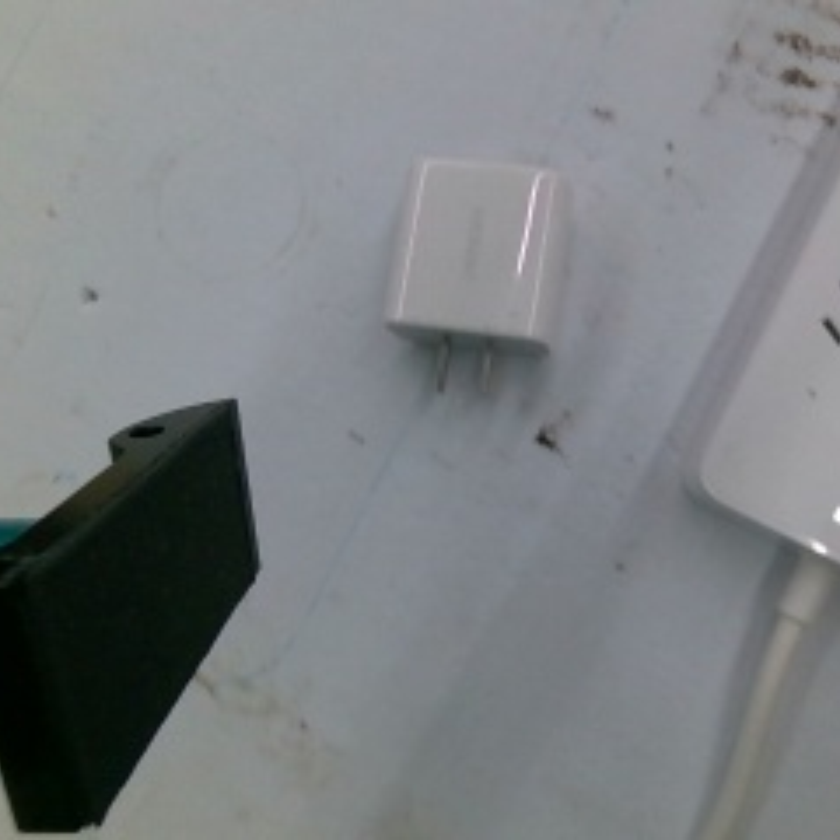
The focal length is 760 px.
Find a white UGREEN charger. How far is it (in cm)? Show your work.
Pixel: (481, 246)
Opposite edges: (395, 266), (561, 289)
Span in the image = √((561 - 395)² + (289 - 266)²) = 168 px
Physical span ≈ 4.6 cm
Depth = focal length · physical span / span in the image = 760 · 4.6 / 168 = 20.8 cm
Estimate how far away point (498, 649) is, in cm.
21.9
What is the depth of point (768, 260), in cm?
22.7
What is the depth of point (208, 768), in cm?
22.1
